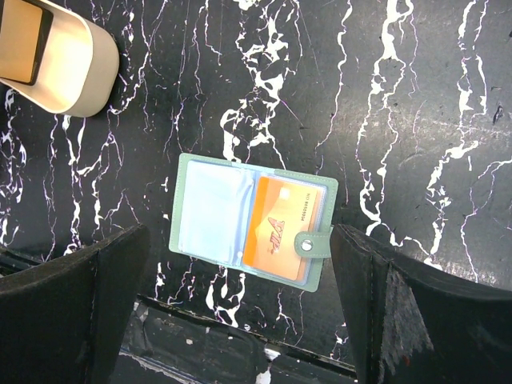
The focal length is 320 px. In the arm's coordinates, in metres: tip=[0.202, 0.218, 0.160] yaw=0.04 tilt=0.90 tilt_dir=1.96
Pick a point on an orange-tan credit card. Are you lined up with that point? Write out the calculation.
Orange-tan credit card: at (283, 203)
Going straight down, the gripper lands at: (305, 206)
Gap right in the image ≈ -0.020 m
Gap up in the image ≈ 0.002 m
Image right, in the arm's axes = (cos(yaw), sin(yaw)) = (cos(0.04), sin(0.04)) = (0.999, 0.040)
Image up, in the arm's axes = (-sin(yaw), cos(yaw)) = (-0.040, 0.999)
Move = gap right · image right + gap up · image up = -0.020 · (0.999, 0.040) + 0.002 · (-0.040, 0.999) = (-0.020, 0.001) m
New position = tip + move = (0.202, 0.218) + (-0.020, 0.001) = (0.182, 0.219) m
Length of the move = √((-0.020)² + 0.001²) = 0.02002 m
Lined up (within 0.02 m)? 0.02002 ≥ 0.02, so no
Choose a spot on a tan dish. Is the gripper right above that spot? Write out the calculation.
Tan dish: at (78, 68)
Going straight down, the gripper lands at: (305, 206)
Gap right in the image ≈ -0.264 m
Gap up in the image ≈ 0.151 m
Image right, in the arm's axes = (cos(yaw), sin(yaw)) = (cos(0.04), sin(0.04)) = (0.999, 0.040)
Image up, in the arm's axes = (-sin(yaw), cos(yaw)) = (-0.040, 0.999)
Move = gap right · image right + gap up · image up = -0.264 · (0.999, 0.040) + 0.151 · (-0.040, 0.999) = (-0.270, 0.140) m
New position = tip + move = (0.202, 0.218) + (-0.270, 0.140) = (-0.068, 0.358) m
Length of the move = √((-0.270)² + 0.140²) = 0.304 m
Lined up (within 0.02 m)? 0.304 ≥ 0.02, so no
